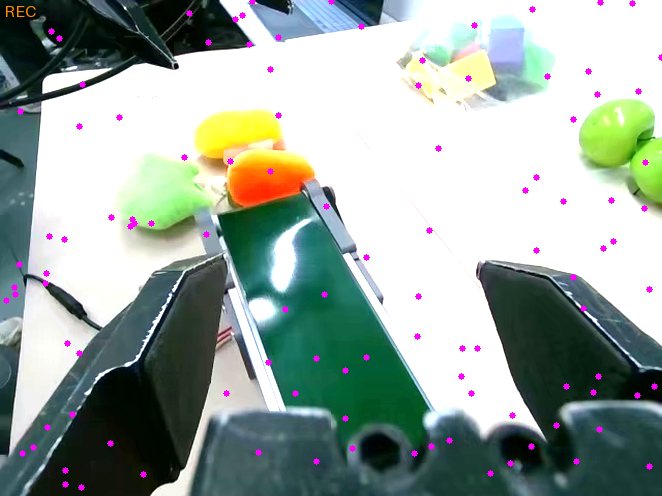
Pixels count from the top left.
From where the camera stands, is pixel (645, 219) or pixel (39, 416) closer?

In this photo, of pixel (645, 219) and pixel (39, 416), the one closer to the camera is pixel (39, 416).

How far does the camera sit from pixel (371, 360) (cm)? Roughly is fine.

The depth of pixel (371, 360) is 25 cm.

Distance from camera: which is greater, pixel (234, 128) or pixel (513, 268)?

Given pixel (234, 128) and pixel (513, 268), the farther one from the lens is pixel (234, 128).

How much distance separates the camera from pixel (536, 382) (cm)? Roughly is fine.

The camera sees pixel (536, 382) at a depth of 8 cm.

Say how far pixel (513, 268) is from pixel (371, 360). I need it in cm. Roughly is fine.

The distance from pixel (513, 268) to pixel (371, 360) is 18 cm.

